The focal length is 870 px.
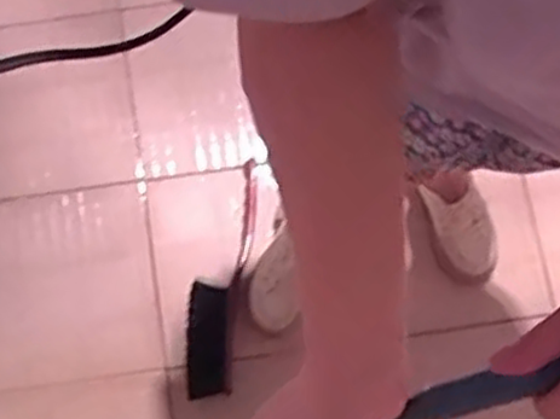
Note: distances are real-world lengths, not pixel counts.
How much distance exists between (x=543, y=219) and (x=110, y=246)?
2.187 feet

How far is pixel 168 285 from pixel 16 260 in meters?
0.248

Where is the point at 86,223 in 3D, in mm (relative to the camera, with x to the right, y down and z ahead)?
(-308, 23, 1371)

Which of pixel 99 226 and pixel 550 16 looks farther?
pixel 99 226

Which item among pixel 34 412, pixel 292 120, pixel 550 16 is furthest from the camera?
pixel 34 412

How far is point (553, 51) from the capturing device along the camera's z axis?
0.316 m

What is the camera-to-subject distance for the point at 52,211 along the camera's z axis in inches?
53.44

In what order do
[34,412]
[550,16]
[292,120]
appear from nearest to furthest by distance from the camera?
[550,16]
[292,120]
[34,412]

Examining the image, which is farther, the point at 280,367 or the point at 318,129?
the point at 280,367

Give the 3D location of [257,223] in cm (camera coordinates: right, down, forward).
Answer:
(-3.6, 2.3, 135.9)

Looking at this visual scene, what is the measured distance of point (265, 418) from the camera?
49.7cm

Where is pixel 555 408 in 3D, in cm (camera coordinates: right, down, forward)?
(14.6, 10.6, 48.2)

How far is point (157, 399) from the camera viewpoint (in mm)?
1289

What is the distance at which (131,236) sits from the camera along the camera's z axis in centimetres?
137.7

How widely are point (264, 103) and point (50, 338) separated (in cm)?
95.7

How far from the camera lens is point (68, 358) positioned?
130.7 cm

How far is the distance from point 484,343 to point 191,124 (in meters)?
0.562

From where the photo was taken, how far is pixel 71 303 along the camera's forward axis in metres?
1.347

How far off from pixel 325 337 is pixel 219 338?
0.835 m

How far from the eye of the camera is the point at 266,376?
1.283 metres

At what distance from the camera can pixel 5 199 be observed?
53.06 inches

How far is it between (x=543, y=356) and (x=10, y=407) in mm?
987

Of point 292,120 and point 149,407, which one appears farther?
point 149,407
